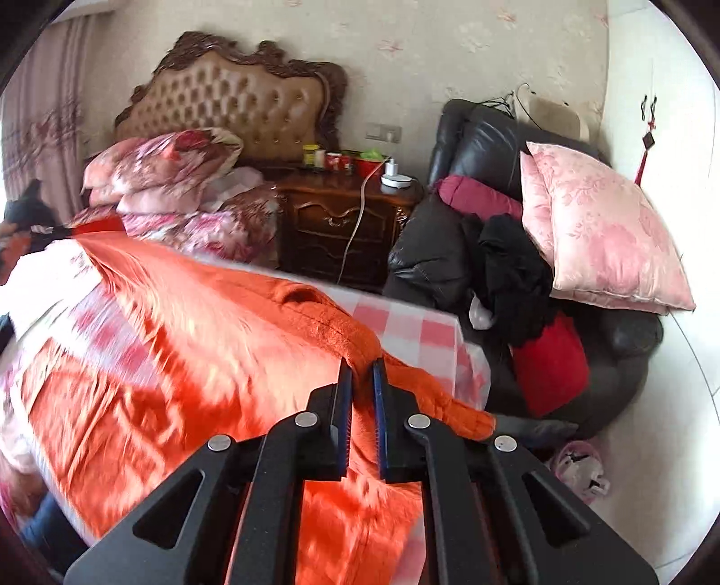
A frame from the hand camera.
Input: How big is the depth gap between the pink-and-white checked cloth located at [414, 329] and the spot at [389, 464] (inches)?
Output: 14.7 inches
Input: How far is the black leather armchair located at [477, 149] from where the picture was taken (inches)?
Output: 34.4 inches
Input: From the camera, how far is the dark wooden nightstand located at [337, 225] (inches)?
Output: 42.6 inches
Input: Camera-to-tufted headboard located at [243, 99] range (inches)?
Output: 44.9 inches
